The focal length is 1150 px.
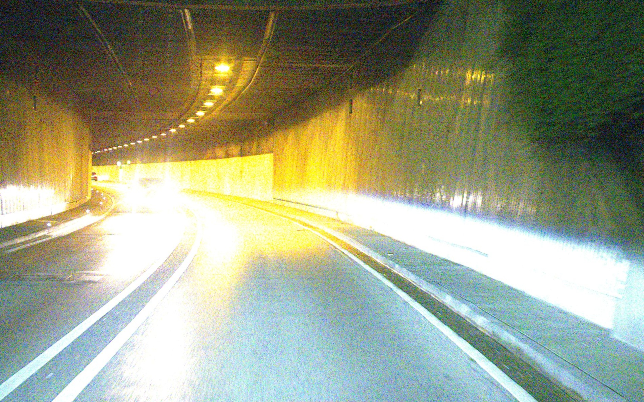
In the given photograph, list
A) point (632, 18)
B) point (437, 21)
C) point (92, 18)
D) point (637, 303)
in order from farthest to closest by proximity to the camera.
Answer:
point (92, 18)
point (437, 21)
point (637, 303)
point (632, 18)

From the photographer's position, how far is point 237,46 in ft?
98.8

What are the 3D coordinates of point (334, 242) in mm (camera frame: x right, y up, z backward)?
(355, -1084, -27875)

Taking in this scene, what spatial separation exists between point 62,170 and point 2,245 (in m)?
15.6

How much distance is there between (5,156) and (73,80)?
13867 millimetres

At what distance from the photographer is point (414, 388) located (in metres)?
8.59

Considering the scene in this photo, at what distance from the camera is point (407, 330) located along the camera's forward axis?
1184cm

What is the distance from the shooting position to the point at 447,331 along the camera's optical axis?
38.7ft

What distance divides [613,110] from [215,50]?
74.9ft

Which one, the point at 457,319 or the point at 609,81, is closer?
the point at 609,81

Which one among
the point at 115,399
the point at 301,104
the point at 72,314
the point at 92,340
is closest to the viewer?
the point at 115,399

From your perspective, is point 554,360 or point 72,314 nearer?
point 554,360

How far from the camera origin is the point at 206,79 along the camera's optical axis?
39.8 metres

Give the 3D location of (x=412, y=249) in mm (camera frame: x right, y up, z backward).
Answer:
(1887, -1070, -23478)

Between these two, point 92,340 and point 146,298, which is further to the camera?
point 146,298

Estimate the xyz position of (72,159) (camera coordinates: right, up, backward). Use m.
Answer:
(-8.90, 1.34, -41.46)

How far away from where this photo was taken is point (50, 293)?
49.1 feet

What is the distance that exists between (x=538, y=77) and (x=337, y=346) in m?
3.11

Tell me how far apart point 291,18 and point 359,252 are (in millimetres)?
5214

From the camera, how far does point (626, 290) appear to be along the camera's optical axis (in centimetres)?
1008

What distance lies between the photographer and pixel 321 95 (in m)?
45.6

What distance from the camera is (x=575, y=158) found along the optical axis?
11.8 m

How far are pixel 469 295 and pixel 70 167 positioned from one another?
2833 centimetres
